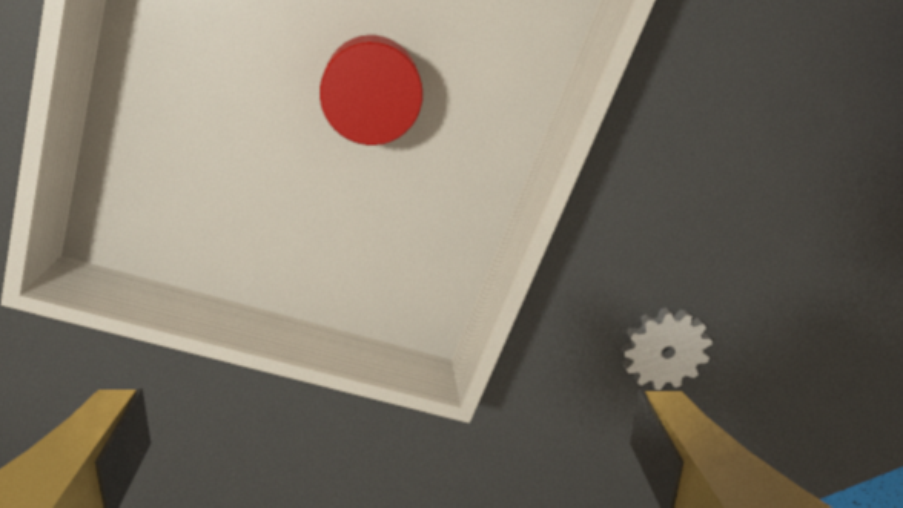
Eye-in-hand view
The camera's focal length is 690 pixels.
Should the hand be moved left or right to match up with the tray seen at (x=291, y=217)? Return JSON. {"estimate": "left"}
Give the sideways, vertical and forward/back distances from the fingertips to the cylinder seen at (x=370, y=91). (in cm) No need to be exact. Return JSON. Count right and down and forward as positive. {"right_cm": -1, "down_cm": -1, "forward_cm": 22}
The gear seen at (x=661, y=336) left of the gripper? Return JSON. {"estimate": false}
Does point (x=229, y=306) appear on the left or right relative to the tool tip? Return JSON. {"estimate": "left"}
